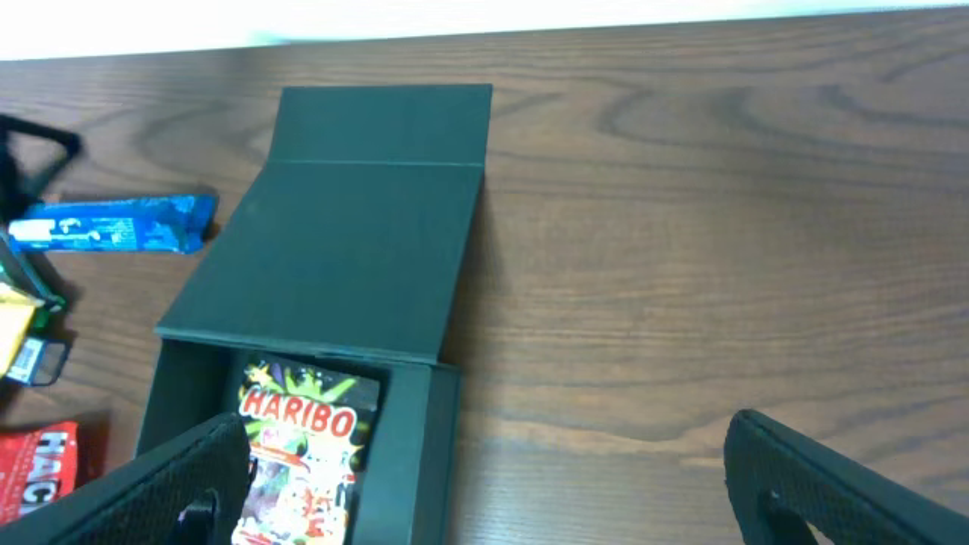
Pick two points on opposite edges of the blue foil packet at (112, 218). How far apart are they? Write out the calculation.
Physical span ≈ 4.2 cm
Edges: (112, 202), (112, 250)
Span in the image = 250 − 202 = 48 px
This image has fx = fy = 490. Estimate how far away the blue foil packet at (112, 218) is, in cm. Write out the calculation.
Depth = focal length × physical span ÷ span in the image = 490 × 4.2 ÷ 48 = 42.9 cm
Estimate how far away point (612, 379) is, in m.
0.356
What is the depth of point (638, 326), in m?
0.362
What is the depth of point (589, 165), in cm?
39.7
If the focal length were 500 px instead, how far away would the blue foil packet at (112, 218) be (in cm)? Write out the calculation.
Depth = focal length × physical span ÷ span in the image = 500 × 4.2 ÷ 48 = 43.8 cm
